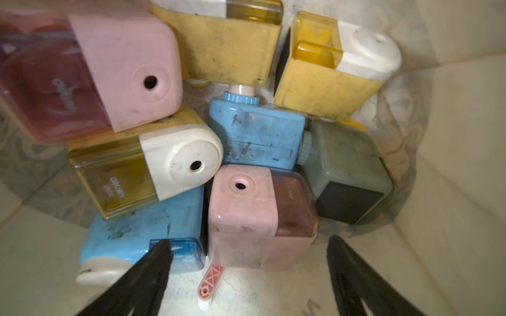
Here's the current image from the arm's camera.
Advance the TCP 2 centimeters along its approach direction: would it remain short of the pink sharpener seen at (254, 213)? Yes
